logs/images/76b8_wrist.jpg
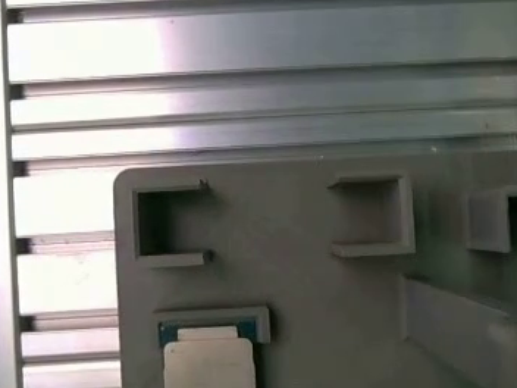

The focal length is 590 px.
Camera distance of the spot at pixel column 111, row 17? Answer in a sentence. That's 30.5 cm.
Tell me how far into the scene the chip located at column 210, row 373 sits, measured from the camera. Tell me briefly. 27.6 cm.
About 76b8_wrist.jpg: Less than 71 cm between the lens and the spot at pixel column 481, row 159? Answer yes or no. Yes.
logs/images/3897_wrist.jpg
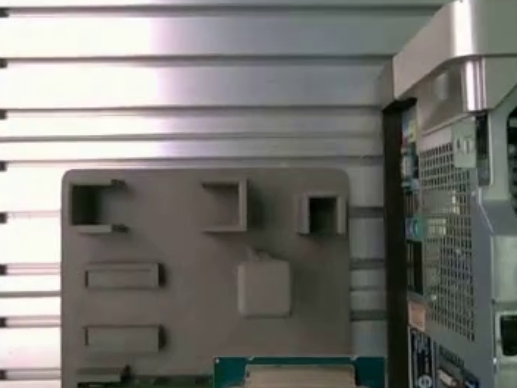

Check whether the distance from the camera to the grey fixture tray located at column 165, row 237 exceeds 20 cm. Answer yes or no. Yes.
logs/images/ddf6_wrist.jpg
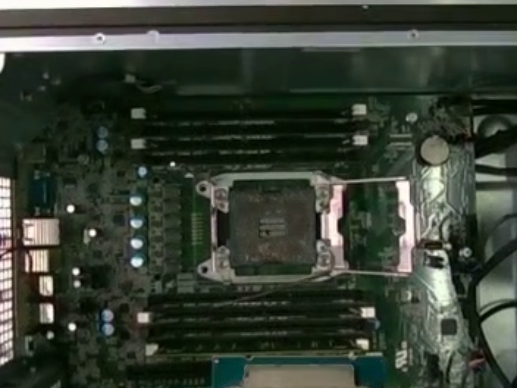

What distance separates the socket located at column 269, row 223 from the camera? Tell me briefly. 40.0 cm.
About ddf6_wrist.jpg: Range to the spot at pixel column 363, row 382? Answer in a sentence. The depth is 15.6 cm.
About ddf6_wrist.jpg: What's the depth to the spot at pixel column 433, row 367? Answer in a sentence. The spot at pixel column 433, row 367 sits about 40.1 cm away.
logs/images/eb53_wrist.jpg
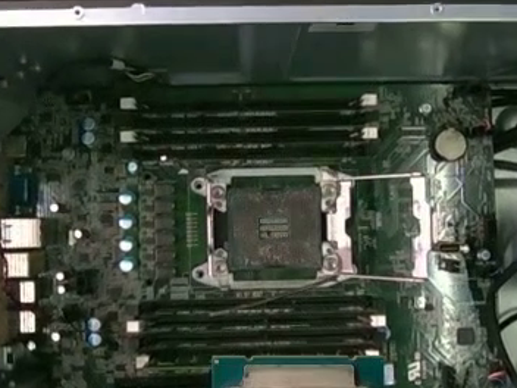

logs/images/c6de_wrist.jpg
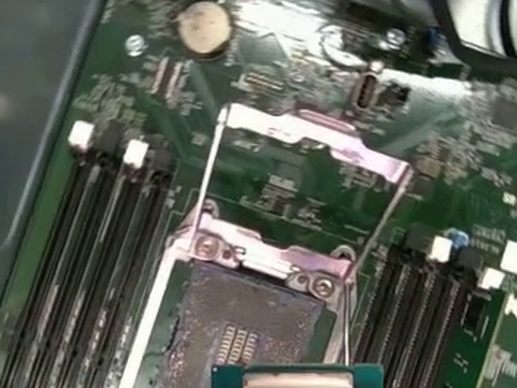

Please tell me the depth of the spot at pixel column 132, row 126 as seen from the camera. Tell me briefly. Looks like 22.4 cm.
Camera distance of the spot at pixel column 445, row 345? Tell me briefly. Approximately 21.9 cm.
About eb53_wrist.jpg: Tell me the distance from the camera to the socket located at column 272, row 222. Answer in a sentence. It's about 36.7 cm away.
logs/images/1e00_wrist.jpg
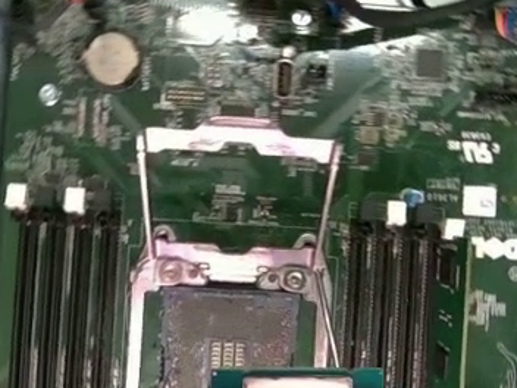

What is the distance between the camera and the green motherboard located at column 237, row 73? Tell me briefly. Around 22.6 cm.
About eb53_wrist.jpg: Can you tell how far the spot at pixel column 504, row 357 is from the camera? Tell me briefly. About 36.1 cm from the camera.
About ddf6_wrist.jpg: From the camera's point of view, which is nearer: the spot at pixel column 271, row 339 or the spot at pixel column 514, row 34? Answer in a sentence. The spot at pixel column 514, row 34 sits closer.
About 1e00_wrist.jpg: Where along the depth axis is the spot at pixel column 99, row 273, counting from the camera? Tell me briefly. 22.0 cm or so.
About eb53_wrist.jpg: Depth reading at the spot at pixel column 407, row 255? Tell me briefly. Roughly 37.1 cm.
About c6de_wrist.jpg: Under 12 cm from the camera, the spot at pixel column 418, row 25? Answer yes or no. No.
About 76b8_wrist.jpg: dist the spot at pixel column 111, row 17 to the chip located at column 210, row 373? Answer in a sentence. I get 18.8 cm.
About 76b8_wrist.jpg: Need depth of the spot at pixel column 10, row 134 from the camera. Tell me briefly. Around 30.3 cm.
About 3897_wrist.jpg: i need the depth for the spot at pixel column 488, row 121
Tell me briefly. Roughly 30.1 cm.
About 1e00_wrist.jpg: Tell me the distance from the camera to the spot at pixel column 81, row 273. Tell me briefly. 21.9 cm.
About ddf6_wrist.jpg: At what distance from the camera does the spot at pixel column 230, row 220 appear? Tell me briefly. 39.9 cm or so.
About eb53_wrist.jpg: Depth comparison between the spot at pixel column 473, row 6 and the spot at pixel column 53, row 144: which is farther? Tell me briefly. The spot at pixel column 53, row 144.
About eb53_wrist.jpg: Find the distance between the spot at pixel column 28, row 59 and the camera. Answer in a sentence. That's 29.7 cm.
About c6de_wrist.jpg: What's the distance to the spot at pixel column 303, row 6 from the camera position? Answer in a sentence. It's about 22.8 cm away.
